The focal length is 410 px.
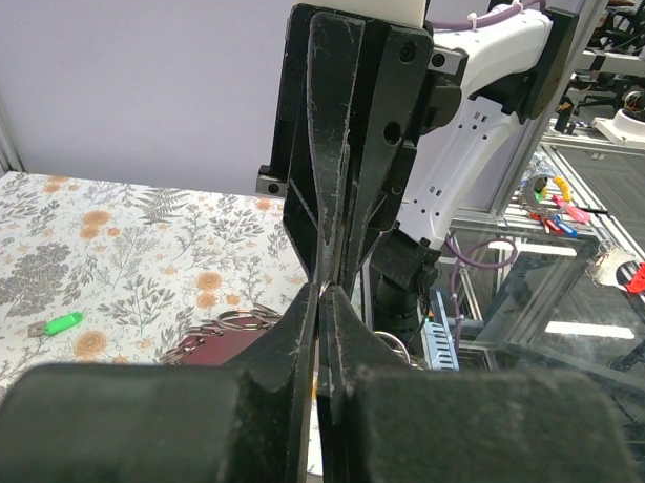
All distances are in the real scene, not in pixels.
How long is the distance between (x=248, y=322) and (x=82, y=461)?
0.574 m

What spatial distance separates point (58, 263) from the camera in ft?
2.109

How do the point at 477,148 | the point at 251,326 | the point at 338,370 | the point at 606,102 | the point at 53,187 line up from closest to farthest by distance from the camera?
1. the point at 338,370
2. the point at 477,148
3. the point at 251,326
4. the point at 53,187
5. the point at 606,102

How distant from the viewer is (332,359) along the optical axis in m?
0.081

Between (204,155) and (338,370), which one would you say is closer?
(338,370)

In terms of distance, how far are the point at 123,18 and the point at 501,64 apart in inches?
24.31

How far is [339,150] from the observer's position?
0.168m

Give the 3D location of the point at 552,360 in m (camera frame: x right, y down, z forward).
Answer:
(0.345, 0.179, 0.603)

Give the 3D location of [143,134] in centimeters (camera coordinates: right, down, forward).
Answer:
(-35.6, -21.2, 81.2)

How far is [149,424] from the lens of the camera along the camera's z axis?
30mm

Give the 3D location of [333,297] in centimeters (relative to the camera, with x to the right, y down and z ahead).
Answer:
(0.3, 1.7, 12.5)

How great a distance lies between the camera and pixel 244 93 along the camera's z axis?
2.477ft

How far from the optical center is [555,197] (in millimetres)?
945

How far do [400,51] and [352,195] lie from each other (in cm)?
6.2

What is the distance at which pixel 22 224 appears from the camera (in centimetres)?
70.3

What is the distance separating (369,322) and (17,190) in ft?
2.312

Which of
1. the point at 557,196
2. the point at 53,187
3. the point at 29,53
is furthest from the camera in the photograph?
the point at 557,196

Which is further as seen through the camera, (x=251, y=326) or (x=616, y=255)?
(x=616, y=255)

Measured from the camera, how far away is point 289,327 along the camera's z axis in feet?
0.327

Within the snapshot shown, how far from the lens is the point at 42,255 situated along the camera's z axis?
25.64 inches

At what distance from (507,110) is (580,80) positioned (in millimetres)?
871

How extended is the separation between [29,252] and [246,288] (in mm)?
356

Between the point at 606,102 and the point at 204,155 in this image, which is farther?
the point at 606,102
